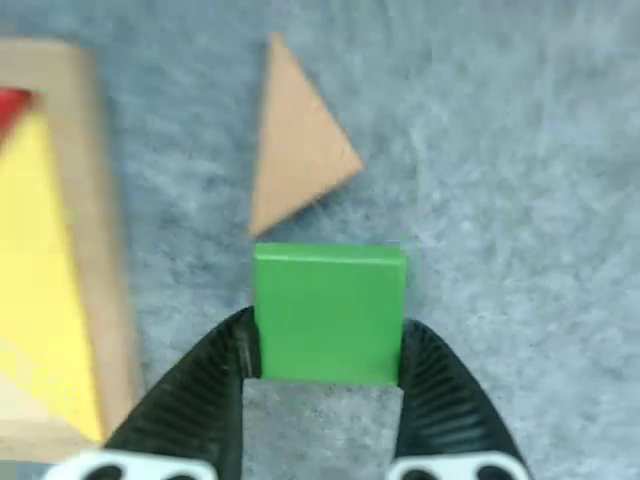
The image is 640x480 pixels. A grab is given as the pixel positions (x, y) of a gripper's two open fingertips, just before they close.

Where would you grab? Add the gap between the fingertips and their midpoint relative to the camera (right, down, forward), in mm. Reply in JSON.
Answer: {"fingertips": [[214, 151], [402, 177]], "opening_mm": 46, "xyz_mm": [-6, -18, 109]}

